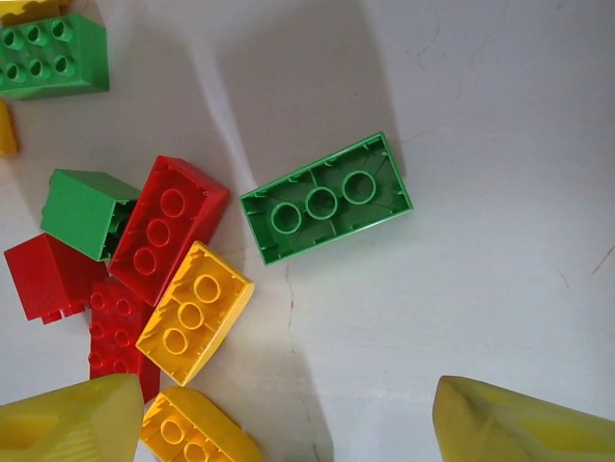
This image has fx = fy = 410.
- sensor-to-green brick seen at <351, 191> distance (inches): 6.4
- fingertip line-up move for the green brick seen at <351, 191> (inches; positive means right and down): [1.0, -0.8]
- lateral correction for the green lego seen at <88, 208> (inches; positive means right): -3.6
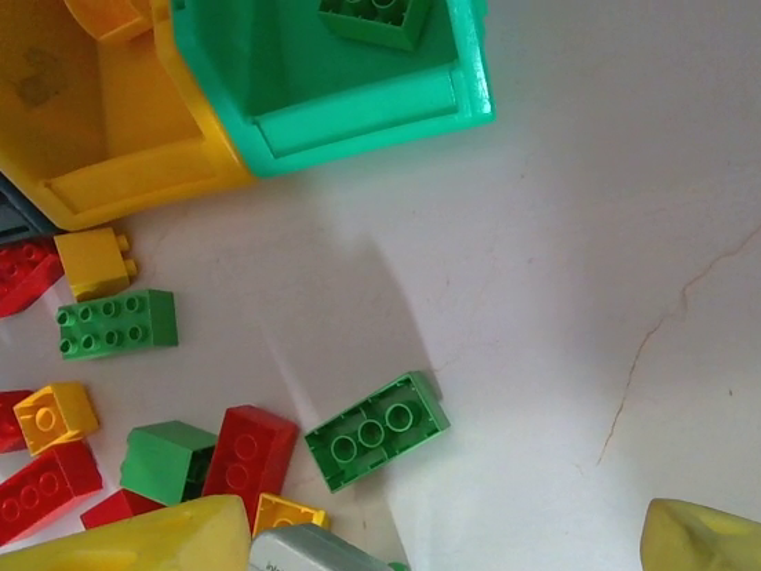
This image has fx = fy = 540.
- sensor-to-green lego seen at <403, 414> distance (inches): 10.1
- fingertip line-up move for the green container seen at <400, 95> (inches; count right and down as positive): [-0.8, -2.3]
- lateral correction for the green brick seen at <170, 454> (inches; positive means right): -5.4
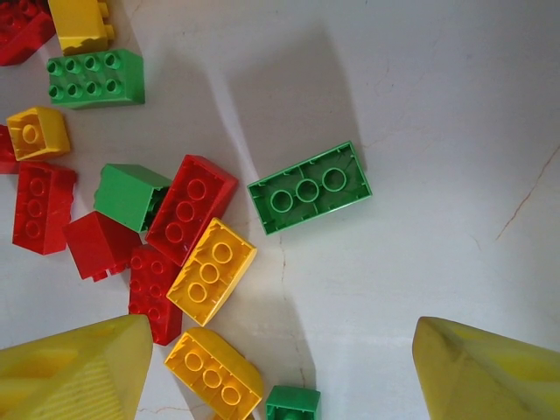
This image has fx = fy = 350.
- sensor-to-green brick seen at <329, 181> distance (inches): 7.5
- fingertip line-up move for the green brick seen at <329, 181> (inches; use signs: + is right and down): [1.0, 0.0]
- lateral correction for the green lego seen at <131, 192> (inches; count right as positive): -3.7
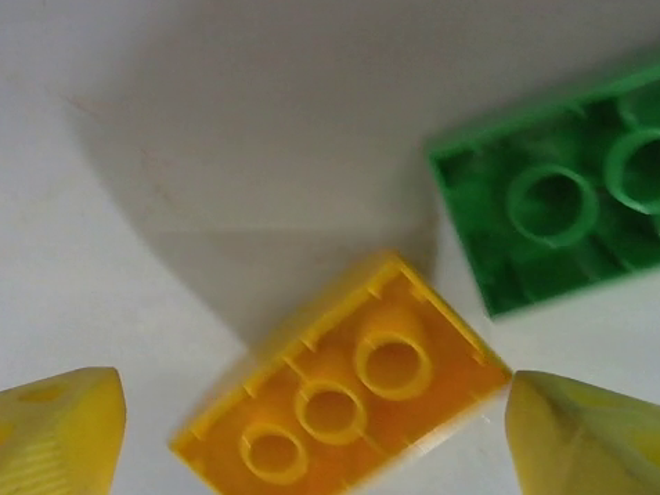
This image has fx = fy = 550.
- sensor-to-green rectangular plastic brick seen at <624, 177> distance (inches): 3.4
- fingertip line-up move for the green rectangular plastic brick seen at <624, 177> (inches; count right and down as positive): [1.9, -1.4]
- lateral correction for the yellow rectangular plastic brick seen at <375, 364> (inches; positive means right): 0.4
